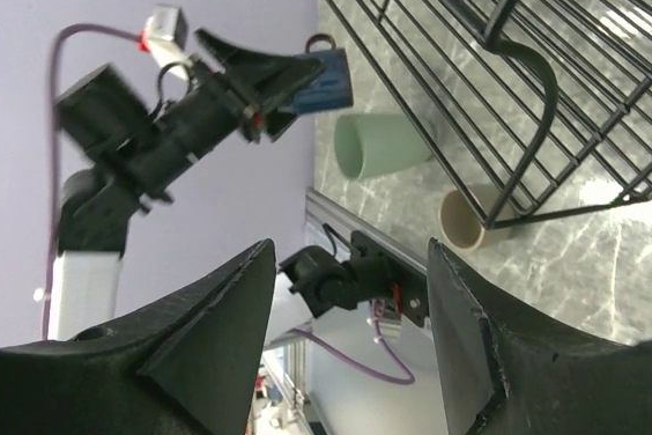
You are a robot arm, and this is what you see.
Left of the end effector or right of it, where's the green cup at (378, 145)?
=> right
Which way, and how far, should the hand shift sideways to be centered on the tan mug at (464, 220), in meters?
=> 0.107 m right
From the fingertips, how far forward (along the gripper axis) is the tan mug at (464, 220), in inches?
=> about 8.0 in
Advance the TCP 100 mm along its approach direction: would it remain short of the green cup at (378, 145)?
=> yes
